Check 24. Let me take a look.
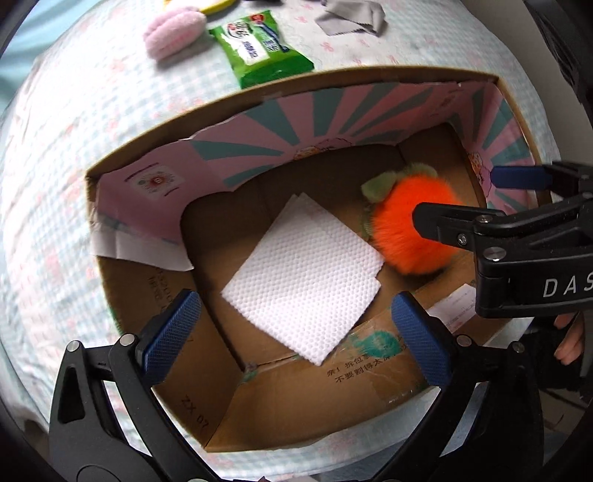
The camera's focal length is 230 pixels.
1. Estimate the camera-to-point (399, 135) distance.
approximately 0.167 m
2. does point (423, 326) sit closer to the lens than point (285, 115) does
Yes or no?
yes
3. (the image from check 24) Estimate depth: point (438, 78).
approximately 0.100 m
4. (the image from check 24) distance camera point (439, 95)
approximately 0.117 m
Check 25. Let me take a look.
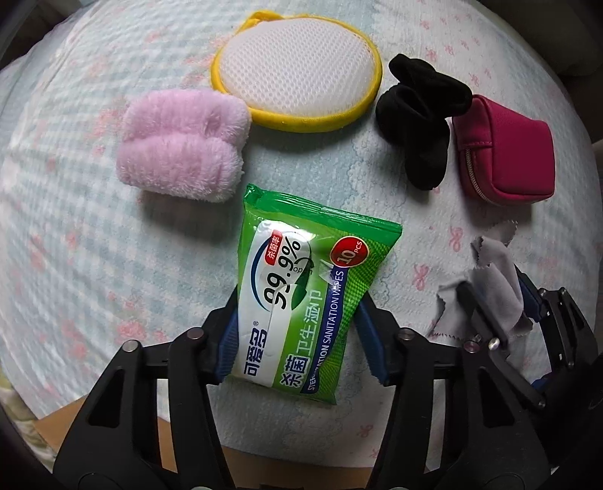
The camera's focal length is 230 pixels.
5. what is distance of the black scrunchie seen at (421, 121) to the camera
approximately 0.091 m
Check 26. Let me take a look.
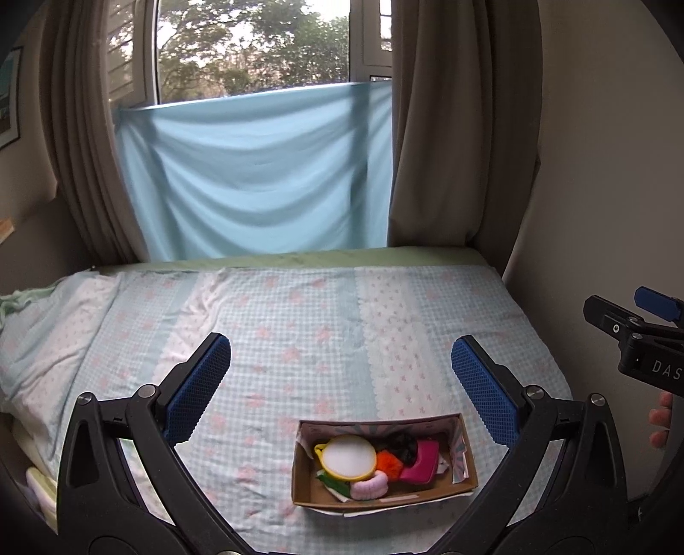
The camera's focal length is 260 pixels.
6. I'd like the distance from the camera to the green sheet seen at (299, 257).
approximately 0.953 m
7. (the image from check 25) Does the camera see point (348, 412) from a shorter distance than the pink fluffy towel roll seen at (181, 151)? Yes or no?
no
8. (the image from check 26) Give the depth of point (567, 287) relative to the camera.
approximately 0.645 m
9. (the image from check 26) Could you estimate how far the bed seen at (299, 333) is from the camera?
approximately 0.684 m
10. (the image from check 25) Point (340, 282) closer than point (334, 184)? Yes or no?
yes
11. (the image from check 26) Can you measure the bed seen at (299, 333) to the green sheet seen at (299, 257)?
approximately 0.344 m
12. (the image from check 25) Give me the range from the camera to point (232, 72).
approximately 0.101 m
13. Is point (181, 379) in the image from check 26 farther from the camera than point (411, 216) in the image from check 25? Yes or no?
no
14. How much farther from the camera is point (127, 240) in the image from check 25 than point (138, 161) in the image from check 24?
0.022 m
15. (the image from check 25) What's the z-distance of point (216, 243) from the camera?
approximately 0.115 m
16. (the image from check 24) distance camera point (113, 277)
approximately 0.084 m
